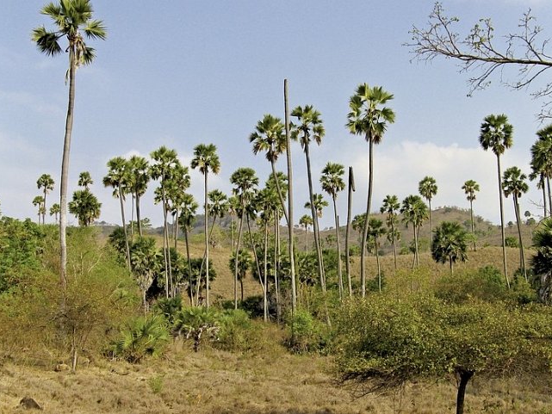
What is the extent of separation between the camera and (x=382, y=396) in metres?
23.1

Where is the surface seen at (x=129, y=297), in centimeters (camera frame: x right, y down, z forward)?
(-978, 604, 3383)

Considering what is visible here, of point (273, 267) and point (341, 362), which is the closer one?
point (341, 362)

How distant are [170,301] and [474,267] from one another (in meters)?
54.0

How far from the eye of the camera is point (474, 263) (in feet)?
259

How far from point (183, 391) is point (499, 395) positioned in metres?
14.5

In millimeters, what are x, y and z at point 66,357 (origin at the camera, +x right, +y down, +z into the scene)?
(-10743, 7741, 26070)

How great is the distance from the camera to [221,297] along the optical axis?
74331 mm

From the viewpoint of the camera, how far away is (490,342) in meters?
15.0

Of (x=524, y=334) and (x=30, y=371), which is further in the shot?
(x=30, y=371)

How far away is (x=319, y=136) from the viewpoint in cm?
4012

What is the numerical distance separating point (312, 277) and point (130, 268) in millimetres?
20118

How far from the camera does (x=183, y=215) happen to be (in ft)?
187

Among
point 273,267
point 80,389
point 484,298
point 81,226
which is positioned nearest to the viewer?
point 80,389

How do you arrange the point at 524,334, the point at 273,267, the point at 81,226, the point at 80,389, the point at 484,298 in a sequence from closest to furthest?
the point at 524,334
the point at 80,389
the point at 484,298
the point at 81,226
the point at 273,267

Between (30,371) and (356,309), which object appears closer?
(356,309)

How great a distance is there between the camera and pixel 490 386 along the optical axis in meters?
24.9

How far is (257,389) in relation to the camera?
78.1 ft

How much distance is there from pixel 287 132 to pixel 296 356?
15862 mm

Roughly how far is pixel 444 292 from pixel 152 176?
2958 cm

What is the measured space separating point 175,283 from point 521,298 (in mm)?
37615

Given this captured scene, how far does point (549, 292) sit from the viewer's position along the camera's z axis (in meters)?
27.6

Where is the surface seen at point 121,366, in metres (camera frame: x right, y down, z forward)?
(-8.18, 8.46, 26.87)
